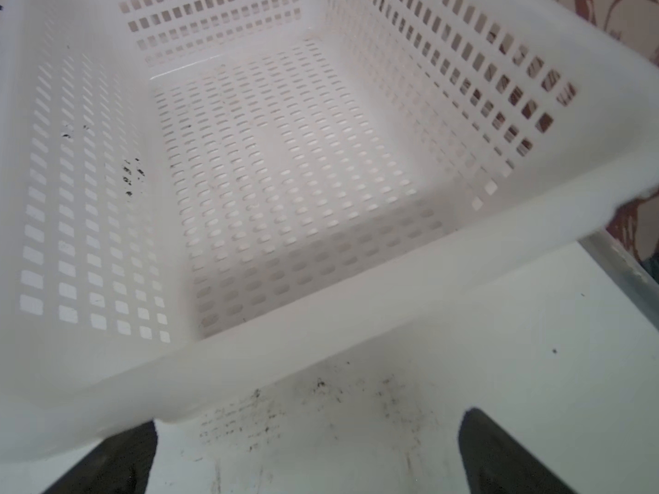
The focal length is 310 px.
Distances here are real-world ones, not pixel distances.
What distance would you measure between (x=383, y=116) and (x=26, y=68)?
23.1 centimetres

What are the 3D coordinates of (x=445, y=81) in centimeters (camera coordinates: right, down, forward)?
(7.2, -9.8, 20.0)

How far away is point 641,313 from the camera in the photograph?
0.193m

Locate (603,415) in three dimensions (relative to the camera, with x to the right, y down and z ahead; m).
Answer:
(0.139, 0.081, 0.168)

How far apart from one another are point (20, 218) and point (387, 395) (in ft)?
0.605

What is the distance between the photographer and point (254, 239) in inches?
8.58

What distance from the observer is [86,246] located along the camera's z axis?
0.136 meters

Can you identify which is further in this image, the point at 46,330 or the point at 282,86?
the point at 282,86

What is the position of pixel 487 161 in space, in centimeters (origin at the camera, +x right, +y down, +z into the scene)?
(9.1, -4.6, 18.7)

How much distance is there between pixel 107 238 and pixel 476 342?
209 millimetres

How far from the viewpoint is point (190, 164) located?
0.825ft

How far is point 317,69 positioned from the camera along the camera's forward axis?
0.299 metres

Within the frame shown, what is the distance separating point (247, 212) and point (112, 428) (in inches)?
6.55

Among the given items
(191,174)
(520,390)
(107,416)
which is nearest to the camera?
(107,416)

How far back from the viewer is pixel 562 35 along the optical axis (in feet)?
0.444

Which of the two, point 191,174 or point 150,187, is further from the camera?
point 191,174

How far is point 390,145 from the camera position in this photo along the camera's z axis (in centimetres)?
25.2

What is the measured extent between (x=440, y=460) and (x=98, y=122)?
0.272 m

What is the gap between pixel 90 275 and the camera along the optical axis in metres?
0.131

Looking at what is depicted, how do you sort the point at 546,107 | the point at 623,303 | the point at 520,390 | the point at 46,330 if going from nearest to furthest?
1. the point at 46,330
2. the point at 546,107
3. the point at 520,390
4. the point at 623,303

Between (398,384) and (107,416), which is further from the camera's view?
(398,384)

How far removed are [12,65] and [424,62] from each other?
0.231 meters

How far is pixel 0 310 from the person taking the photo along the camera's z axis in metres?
0.091
